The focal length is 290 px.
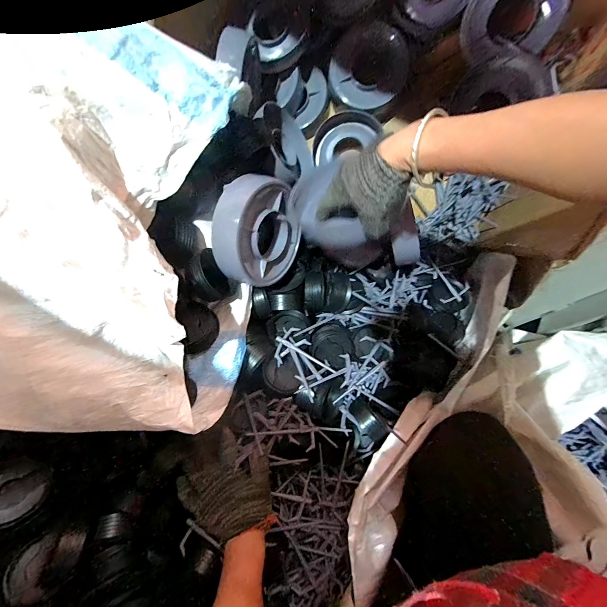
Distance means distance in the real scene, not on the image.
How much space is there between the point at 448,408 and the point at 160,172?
1.714ft

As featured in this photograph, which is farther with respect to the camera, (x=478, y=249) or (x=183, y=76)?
(x=478, y=249)

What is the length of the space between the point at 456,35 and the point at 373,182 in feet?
1.653

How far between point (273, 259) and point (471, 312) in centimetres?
42.0

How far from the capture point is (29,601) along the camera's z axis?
13.52 inches

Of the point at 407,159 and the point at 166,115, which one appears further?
the point at 166,115

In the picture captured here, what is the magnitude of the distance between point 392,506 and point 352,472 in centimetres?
8.0

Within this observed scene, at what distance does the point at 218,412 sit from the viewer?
15.52 inches

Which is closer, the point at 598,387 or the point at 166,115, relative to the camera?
the point at 166,115

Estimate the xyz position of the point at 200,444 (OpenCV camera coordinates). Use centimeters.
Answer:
(-16.2, 22.2, 45.5)

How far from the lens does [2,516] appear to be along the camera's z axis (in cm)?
36.6

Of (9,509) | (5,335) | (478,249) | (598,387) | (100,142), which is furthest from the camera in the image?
(478,249)

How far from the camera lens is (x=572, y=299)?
1.968 ft

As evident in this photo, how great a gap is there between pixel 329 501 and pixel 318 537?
0.182ft

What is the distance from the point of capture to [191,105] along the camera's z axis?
1.173 feet

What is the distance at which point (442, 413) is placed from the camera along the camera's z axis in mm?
437

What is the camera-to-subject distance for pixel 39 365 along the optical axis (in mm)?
274

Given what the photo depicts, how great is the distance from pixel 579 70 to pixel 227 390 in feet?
2.639

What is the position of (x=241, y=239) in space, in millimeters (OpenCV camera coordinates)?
(-81, -84, 377)

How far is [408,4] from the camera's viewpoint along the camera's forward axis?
1.874ft

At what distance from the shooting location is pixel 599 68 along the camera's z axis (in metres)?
0.452

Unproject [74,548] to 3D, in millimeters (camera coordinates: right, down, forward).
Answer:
(-278, 297, 349)

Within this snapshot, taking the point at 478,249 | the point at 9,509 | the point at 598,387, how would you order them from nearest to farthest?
1. the point at 9,509
2. the point at 598,387
3. the point at 478,249
